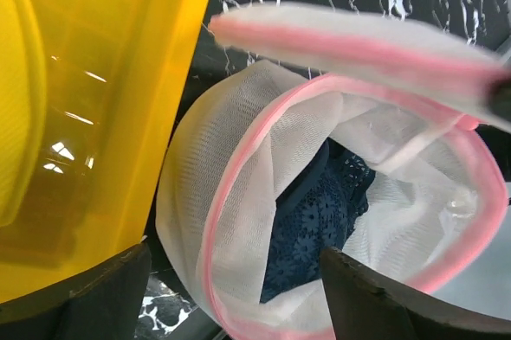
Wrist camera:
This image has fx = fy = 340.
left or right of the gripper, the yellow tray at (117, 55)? left
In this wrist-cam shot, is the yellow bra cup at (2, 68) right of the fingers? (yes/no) no
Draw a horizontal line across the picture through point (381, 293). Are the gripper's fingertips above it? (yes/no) yes
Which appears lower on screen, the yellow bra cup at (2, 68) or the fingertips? the fingertips
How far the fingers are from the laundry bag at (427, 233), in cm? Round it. 11
